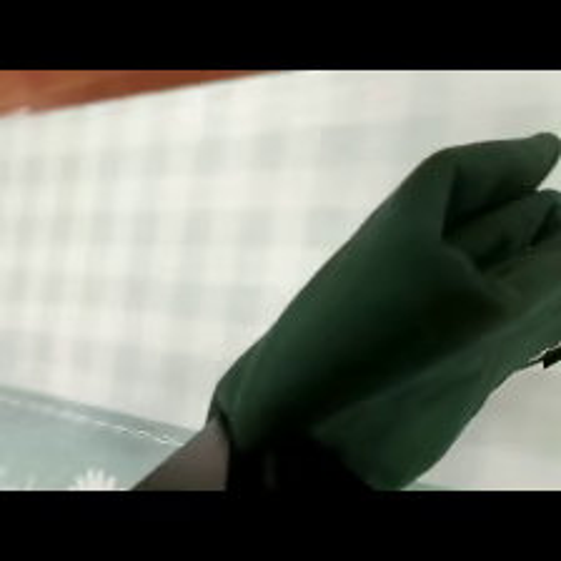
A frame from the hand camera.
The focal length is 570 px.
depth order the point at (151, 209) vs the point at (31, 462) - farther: The point at (31, 462).
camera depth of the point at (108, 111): 727 millimetres.
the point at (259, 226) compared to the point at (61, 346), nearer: The point at (259, 226).
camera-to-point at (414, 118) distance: 496 millimetres.
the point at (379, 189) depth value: 510 millimetres.
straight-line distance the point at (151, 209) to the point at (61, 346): 226 millimetres.
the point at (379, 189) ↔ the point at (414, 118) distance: 65 millimetres.
